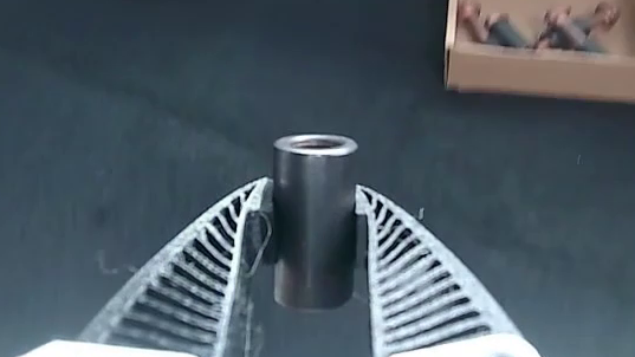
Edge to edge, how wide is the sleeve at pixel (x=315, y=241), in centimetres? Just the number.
1.9
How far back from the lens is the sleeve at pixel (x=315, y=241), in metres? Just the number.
0.120
